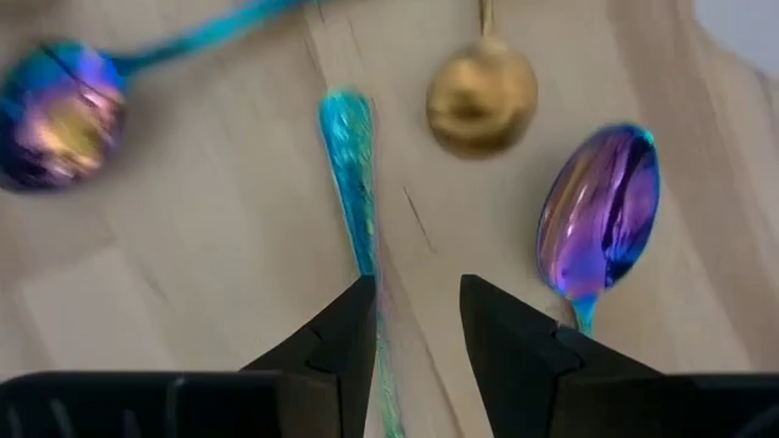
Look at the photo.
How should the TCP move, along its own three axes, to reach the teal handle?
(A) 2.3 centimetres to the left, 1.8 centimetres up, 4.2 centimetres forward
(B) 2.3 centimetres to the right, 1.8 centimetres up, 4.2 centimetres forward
(A)
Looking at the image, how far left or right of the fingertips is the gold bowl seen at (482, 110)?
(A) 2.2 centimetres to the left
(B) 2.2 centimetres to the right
(B)
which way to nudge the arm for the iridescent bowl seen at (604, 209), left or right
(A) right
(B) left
(A)
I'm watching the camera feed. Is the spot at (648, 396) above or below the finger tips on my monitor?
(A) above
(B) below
(B)
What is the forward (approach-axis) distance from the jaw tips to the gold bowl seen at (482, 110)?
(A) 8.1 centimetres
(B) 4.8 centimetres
(B)
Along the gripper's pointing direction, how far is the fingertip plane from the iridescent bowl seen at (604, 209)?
2.5 centimetres
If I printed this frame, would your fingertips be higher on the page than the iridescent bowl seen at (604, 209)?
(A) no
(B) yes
(A)
